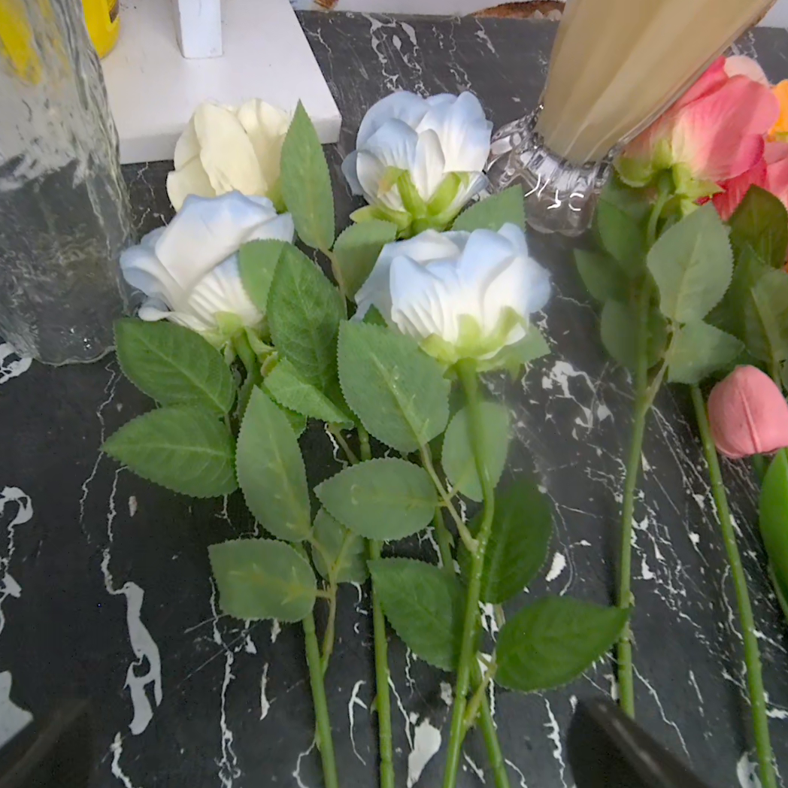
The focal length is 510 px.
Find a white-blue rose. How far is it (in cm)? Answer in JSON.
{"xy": [413, 164], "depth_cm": 26.4}
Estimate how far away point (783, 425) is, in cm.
25.4
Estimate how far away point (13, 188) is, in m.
0.165
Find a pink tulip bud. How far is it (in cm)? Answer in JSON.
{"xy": [750, 415], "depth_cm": 25.8}
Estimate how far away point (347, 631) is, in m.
0.216
